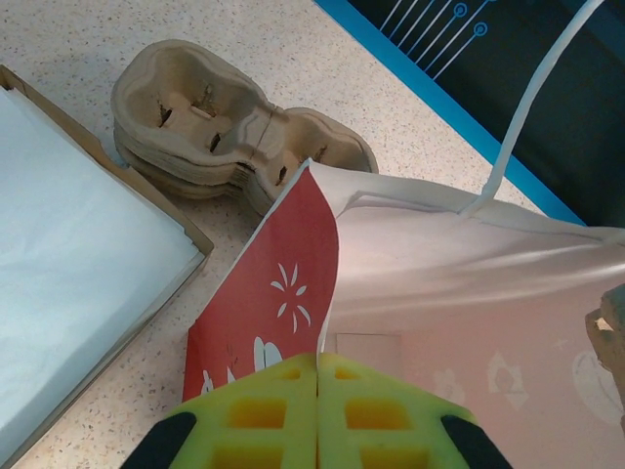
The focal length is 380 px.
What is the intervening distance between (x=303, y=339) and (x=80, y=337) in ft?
0.756

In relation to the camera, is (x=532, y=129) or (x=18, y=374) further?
(x=532, y=129)

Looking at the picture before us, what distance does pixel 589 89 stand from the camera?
0.479m

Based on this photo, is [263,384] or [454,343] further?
[454,343]

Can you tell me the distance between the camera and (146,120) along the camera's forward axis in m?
0.291

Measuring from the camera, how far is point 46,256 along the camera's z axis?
0.888 ft

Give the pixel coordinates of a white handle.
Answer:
[520, 114]

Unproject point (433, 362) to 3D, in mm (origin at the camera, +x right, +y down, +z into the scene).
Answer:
(94, 100, 294)

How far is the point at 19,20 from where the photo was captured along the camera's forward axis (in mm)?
356

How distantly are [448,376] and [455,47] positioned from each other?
0.459 metres

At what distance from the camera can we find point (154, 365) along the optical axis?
29.9 centimetres

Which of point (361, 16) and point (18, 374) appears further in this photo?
point (361, 16)

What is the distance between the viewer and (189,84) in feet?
1.043

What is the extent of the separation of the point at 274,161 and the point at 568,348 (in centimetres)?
23.7

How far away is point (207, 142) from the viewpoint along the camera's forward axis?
1.061 feet

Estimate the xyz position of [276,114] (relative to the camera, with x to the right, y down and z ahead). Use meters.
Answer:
(-0.030, -0.100, 0.318)

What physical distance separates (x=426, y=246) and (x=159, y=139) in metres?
0.201

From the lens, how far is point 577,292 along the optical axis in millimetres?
211
